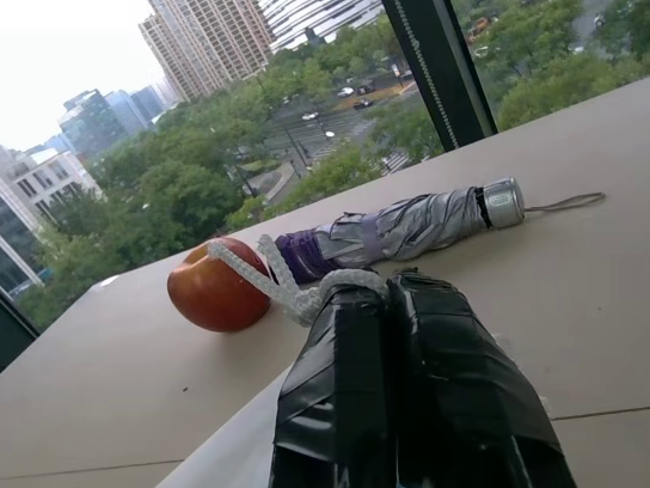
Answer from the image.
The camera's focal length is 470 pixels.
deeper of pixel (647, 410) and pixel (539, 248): pixel (539, 248)
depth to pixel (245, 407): 317 mm
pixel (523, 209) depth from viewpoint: 340 mm
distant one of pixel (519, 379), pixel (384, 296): pixel (384, 296)
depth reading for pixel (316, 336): 76 mm
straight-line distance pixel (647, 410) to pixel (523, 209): 175 mm
